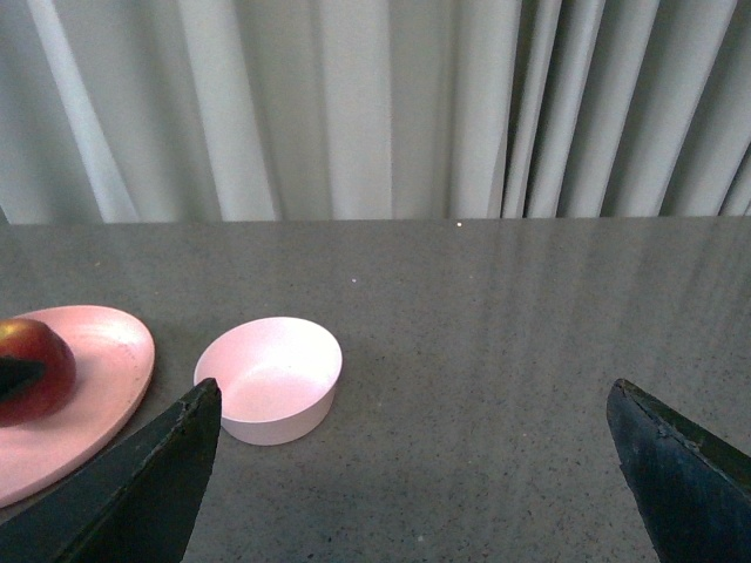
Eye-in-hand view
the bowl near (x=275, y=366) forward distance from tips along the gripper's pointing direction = 11 inches
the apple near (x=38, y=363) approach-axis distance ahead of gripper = 9 inches
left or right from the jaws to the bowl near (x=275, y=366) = left
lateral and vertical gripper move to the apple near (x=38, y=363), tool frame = 11 inches left, then 7 inches down
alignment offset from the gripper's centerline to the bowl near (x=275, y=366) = 4 inches left, then 9 inches down
